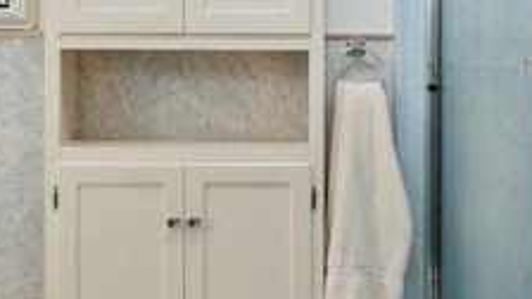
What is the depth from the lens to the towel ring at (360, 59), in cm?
202.1
